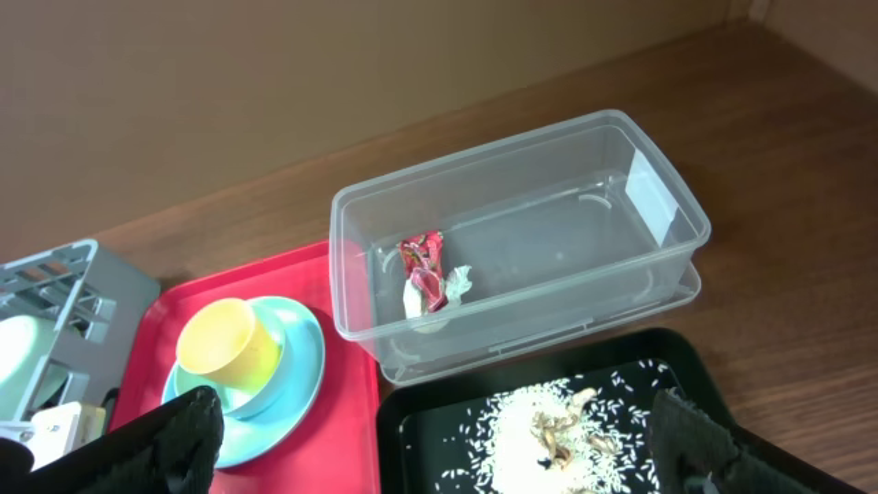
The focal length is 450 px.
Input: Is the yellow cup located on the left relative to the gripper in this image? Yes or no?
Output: Yes.
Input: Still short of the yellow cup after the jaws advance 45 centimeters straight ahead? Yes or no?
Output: No.
